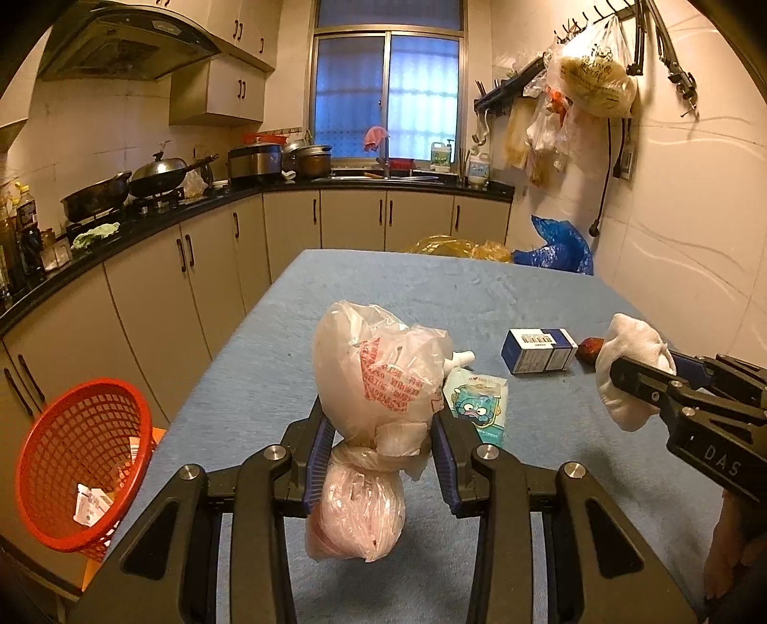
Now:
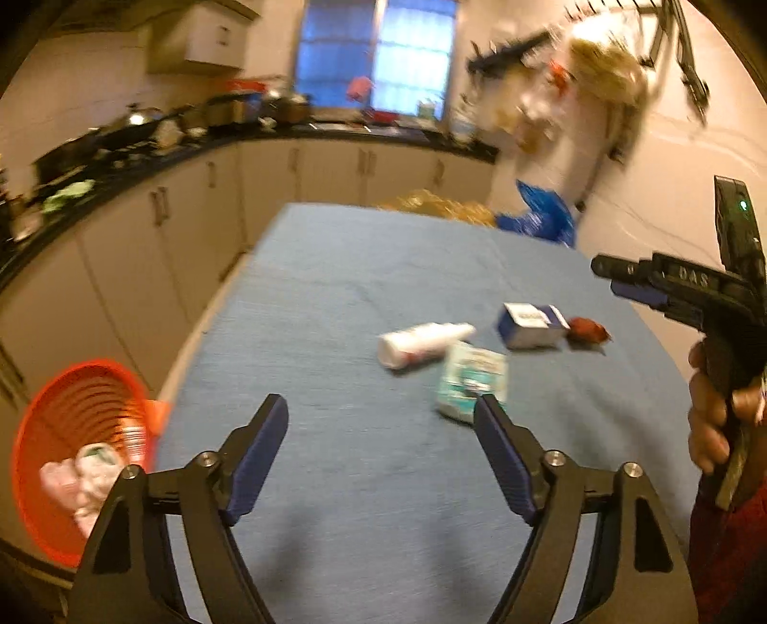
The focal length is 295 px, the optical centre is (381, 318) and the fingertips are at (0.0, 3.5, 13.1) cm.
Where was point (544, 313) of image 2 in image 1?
[551, 335]
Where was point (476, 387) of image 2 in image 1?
[473, 411]
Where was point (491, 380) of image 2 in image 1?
[489, 404]
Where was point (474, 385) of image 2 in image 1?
[471, 409]
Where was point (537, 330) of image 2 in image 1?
[541, 352]
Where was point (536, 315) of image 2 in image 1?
[542, 338]
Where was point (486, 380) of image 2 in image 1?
[485, 404]
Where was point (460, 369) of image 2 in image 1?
[459, 395]
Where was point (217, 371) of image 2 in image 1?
[213, 394]
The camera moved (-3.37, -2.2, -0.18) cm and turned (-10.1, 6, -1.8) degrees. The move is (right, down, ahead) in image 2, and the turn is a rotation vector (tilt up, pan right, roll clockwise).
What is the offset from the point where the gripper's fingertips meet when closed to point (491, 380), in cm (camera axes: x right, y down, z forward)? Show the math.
In image 1: (489, 404)
Lens distortion: small
With the camera's turn undone = (489, 404) rotated by (10.1, -6, 1.8) degrees = (450, 351)
Shift in x = 450 - 491 = -41 px
Pixels from centre = 450 - 381 = 69 px
Depth = (focal length * move right - pixels from centre * move ahead) / shift = (295 * (-3.37) - 69 * (-0.18)) / (-41) = (-994.15 - (-12.42)) / (-41) = -981.73 / (-41) = 23.9 cm
Right of the camera: about 9.5 cm
Down from the camera: about 5.4 cm
From the fingertips = (right, down, depth) - fingertips = (9.5, 5.4, 23.9) - (0.0, 3.5, 13.1) = (9.5, 1.9, 10.8) cm
Between the fingers? no
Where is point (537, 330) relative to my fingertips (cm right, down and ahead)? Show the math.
In image 1: (541, 352)
Lens distortion: large, but it mostly cancels out here
With the camera's turn undone = (541, 352) rotated by (10.1, -6, 1.8) degrees = (502, 304)
Shift in x = 502 - 537 = -35 px
Pixels from centre = 502 - 381 = 121 px
Depth = (focal length * move right - pixels from centre * move ahead) / shift = (295 * (-3.37) - 121 * (-0.18)) / (-35) = (-994.15 - (-21.78)) / (-35) = -972.37 / (-35) = 27.8 cm
Right of the camera: about 16.3 cm
Down from the camera: about 1.3 cm
From the fingertips = (right, down, depth) - fingertips = (16.3, 1.3, 27.8) - (0.0, 3.5, 13.1) = (16.3, -2.2, 14.7) cm
Between the fingers? no
